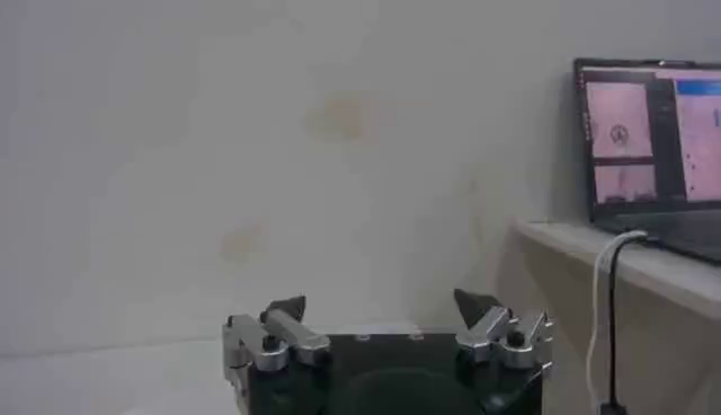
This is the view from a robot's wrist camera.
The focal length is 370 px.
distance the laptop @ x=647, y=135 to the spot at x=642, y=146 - 1.9 cm
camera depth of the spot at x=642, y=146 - 58.7 cm
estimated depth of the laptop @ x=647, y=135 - 58.8 cm
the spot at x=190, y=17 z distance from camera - 47.1 cm
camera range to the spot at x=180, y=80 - 48.4 cm
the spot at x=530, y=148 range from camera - 60.9 cm
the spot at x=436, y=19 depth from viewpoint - 53.4 cm
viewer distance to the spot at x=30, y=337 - 50.4 cm
